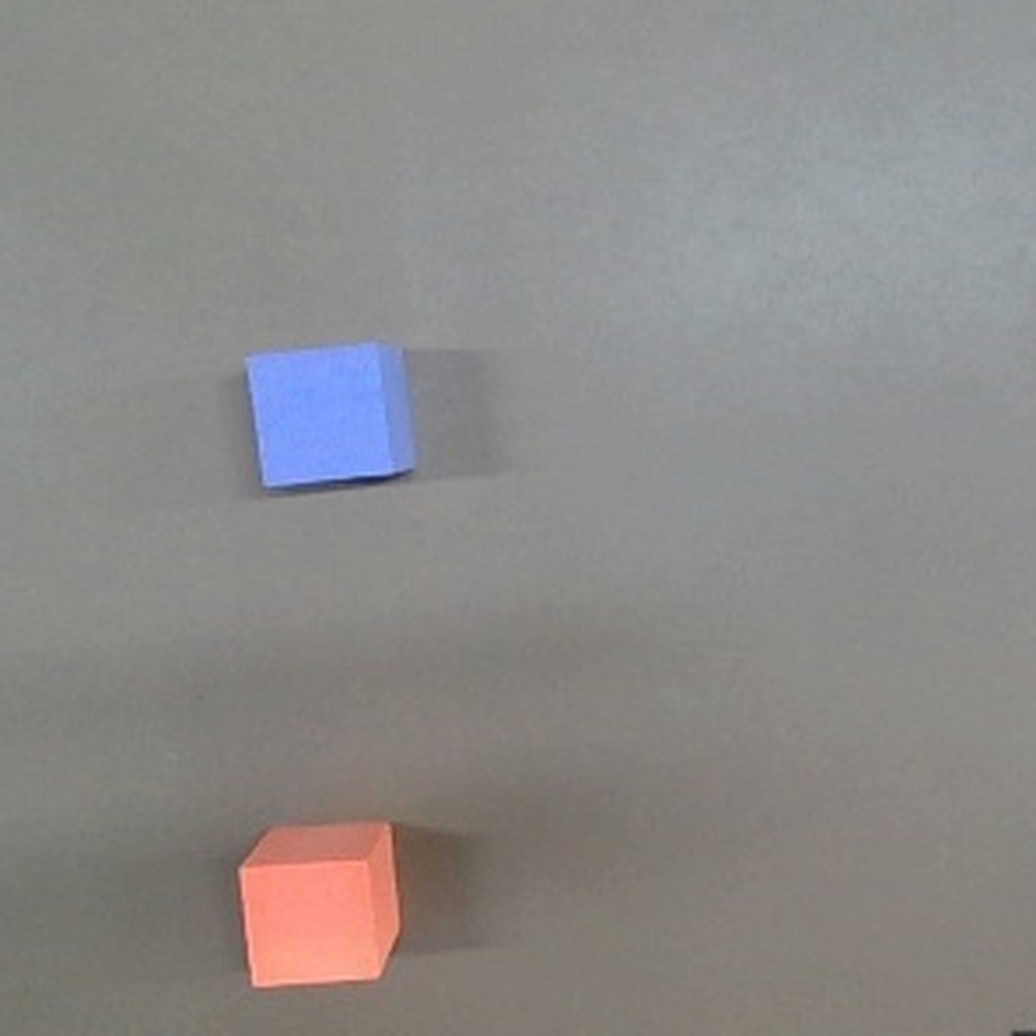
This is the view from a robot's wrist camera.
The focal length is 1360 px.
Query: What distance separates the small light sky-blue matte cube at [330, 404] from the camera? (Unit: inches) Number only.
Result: 24.3
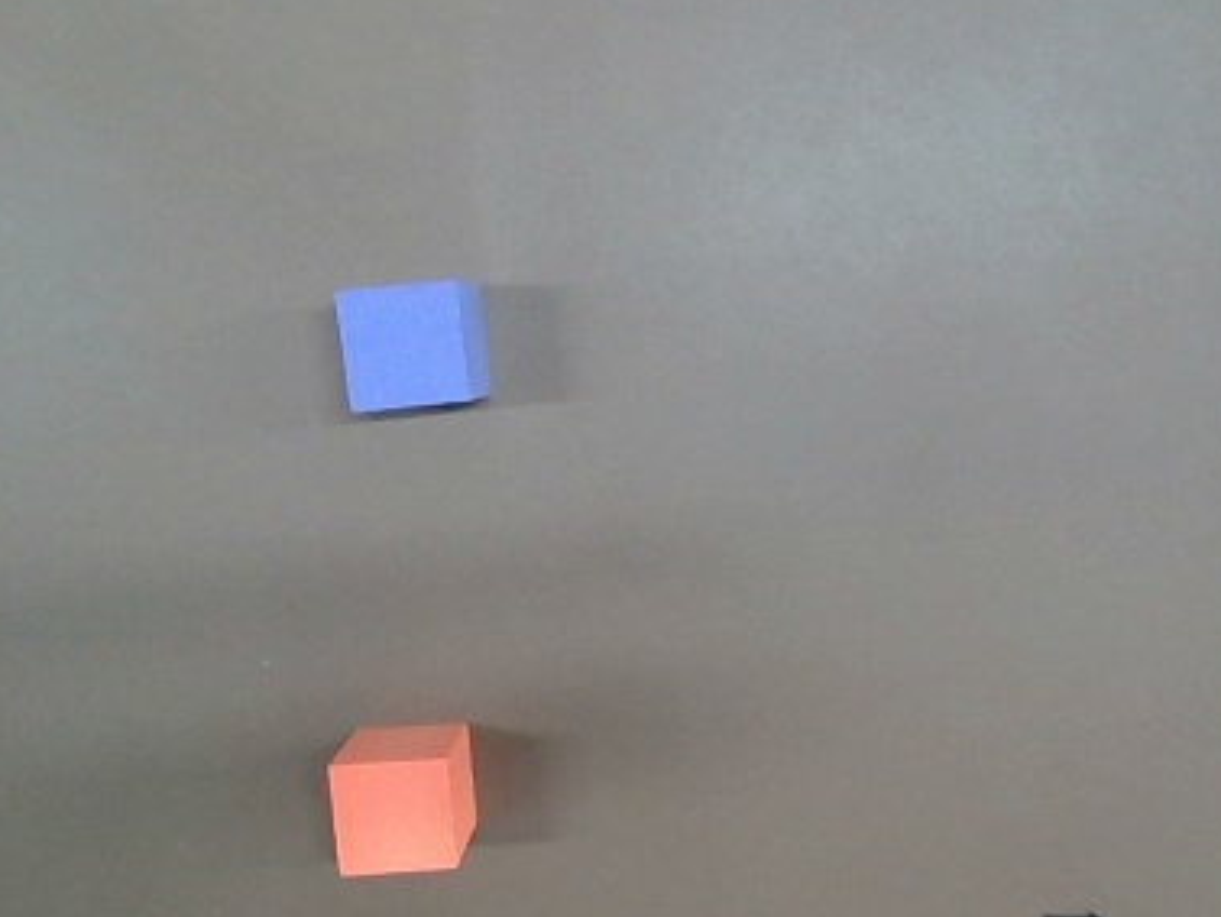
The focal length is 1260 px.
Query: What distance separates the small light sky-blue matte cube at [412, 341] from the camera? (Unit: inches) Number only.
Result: 24.2
